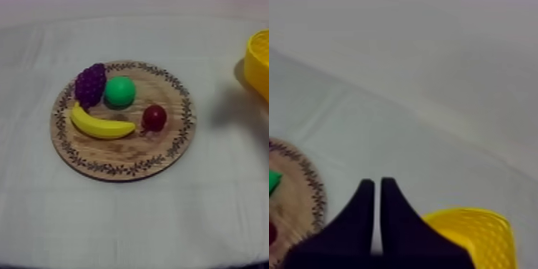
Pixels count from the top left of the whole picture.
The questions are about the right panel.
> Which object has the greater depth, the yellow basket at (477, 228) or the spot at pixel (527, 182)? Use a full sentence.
Of the yellow basket at (477, 228) and the spot at pixel (527, 182), the more distant from the viewpoint is the spot at pixel (527, 182).
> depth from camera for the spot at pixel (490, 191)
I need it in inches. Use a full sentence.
The spot at pixel (490, 191) sits 21.8 in from the camera.
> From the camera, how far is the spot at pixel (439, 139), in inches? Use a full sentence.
The image puts the spot at pixel (439, 139) at a depth of 23.9 in.
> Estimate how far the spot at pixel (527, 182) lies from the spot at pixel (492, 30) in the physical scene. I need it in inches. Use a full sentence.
distance from the spot at pixel (492, 30) to the spot at pixel (527, 182) is roughly 13.5 in
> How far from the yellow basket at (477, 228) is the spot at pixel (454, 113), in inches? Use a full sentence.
A string stretched from the spot at pixel (454, 113) to the yellow basket at (477, 228) would measure 9.6 in.
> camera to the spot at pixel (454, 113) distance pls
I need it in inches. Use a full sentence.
From the viewpoint of this photo, the spot at pixel (454, 113) is 22.9 in away.
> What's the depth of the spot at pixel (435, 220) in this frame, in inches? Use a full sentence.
The camera sees the spot at pixel (435, 220) at a depth of 16.9 in.
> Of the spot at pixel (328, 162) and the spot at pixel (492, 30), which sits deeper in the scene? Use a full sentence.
Of the two, the spot at pixel (328, 162) and the spot at pixel (492, 30), the farther is the spot at pixel (328, 162).
